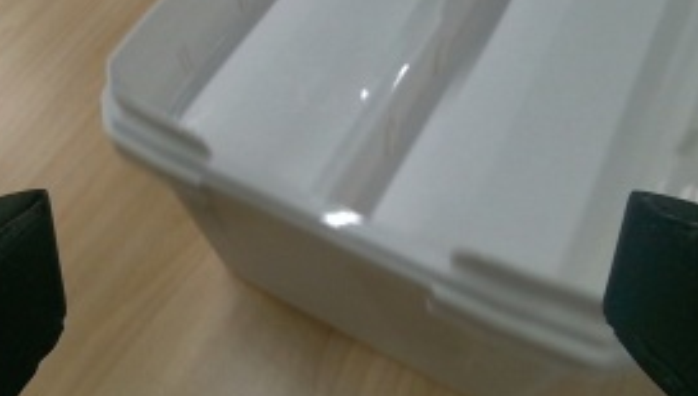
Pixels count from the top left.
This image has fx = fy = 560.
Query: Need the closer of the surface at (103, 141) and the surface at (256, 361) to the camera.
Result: The surface at (256, 361)
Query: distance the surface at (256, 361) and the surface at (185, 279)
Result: About 6.0 centimetres
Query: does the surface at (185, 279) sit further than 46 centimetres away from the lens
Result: Nope
